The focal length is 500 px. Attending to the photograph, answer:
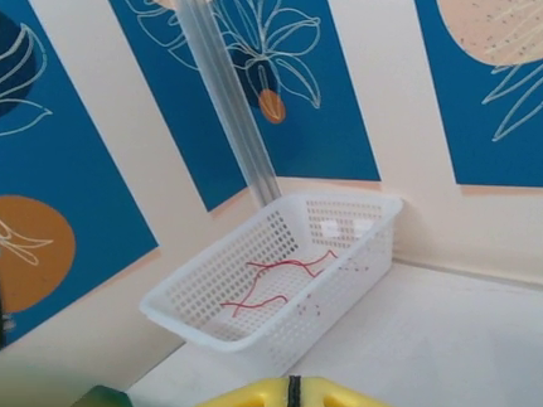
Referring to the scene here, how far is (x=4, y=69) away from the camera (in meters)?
0.670

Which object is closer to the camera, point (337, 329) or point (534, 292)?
point (534, 292)

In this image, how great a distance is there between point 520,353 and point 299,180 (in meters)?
0.471

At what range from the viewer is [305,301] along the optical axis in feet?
1.923

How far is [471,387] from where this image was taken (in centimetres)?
49.6

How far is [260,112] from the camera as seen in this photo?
86.5 centimetres

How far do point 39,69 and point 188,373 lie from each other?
1.543 ft

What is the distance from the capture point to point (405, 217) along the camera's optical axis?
2.408 feet

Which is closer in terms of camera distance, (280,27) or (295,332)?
(295,332)

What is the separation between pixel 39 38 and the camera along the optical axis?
2.285 ft

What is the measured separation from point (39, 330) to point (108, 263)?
0.443 ft

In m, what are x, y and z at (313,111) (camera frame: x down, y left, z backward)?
(-0.141, -0.064, -0.767)

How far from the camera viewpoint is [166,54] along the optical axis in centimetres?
81.7

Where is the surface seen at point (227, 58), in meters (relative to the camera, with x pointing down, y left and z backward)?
(-0.243, 0.074, -0.847)

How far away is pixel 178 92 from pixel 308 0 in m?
0.277

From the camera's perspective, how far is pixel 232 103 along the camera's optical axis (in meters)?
0.874

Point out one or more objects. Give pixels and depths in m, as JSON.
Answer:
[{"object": "white basket", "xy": [200, 316], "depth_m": 0.762}]

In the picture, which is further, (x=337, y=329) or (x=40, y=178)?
(x=40, y=178)
